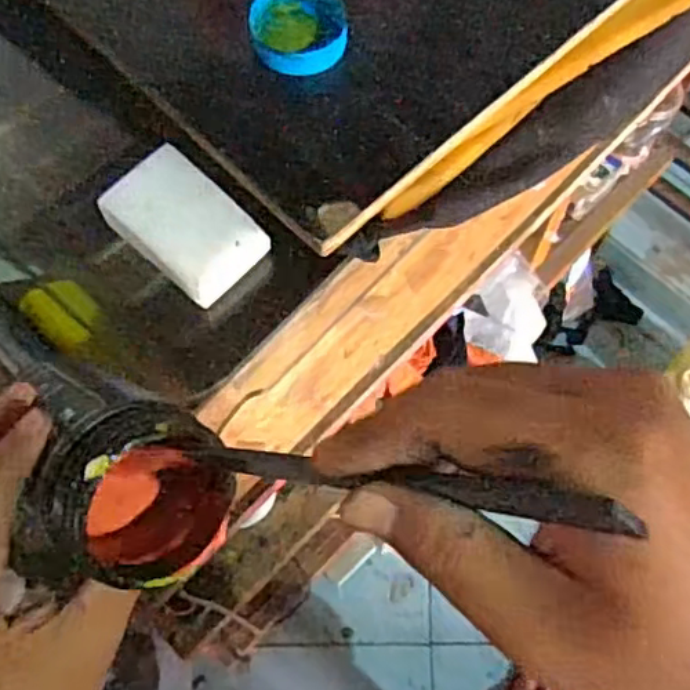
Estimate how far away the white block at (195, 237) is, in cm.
49.1
